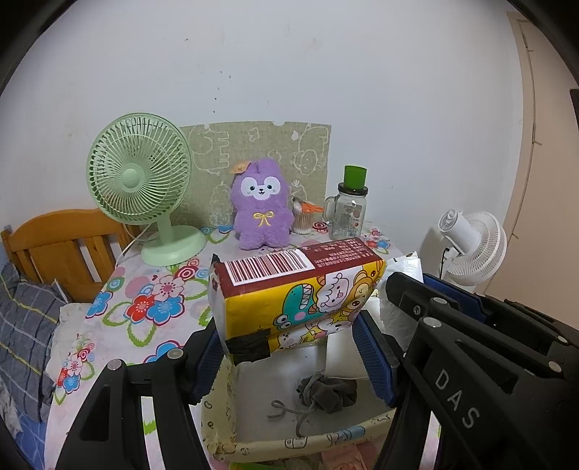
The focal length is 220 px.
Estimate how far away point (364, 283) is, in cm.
9.4
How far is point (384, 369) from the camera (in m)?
0.07
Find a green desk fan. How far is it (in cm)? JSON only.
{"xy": [139, 159], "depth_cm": 28.7}
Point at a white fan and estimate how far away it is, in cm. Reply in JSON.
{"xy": [477, 235], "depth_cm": 57.8}
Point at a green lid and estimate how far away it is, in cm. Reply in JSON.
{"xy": [354, 175], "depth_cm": 47.4}
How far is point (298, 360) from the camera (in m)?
0.27
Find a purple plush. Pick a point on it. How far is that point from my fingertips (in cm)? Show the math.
Where the fingertips would meet: pixel (291, 310), depth ≈ 13.1 cm
Purple plush: pixel (264, 219), depth ≈ 49.2 cm
Ahead = object depth - fingertip depth = 49.2 - 13.1 = 36.1 cm
Right of the fingertips ≈ -6.1 cm
Down from the fingertips ≈ -10.8 cm
Total distance = √(ahead² + right² + down²) = √(36.1² + (-6.1)² + (-10.8)²) = 38.2 cm
